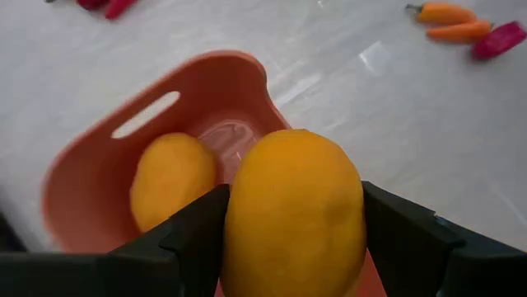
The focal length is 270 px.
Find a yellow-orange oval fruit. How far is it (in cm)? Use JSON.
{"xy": [295, 250], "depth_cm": 7.5}
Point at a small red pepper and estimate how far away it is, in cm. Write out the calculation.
Location: (507, 35)
Opposite edges: (491, 31), (504, 52)
Apparent size = √((504 - 491)² + (52 - 31)²) = 25 px
Real size ≈ 2.0 cm
Depth = focal length × real size / apparent size = 270 × 2.0 / 25 = 21.6 cm
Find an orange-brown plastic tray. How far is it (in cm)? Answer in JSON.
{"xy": [224, 111], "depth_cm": 21.5}
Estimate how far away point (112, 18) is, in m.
0.23
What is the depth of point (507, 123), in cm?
23.6
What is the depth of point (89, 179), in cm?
16.1
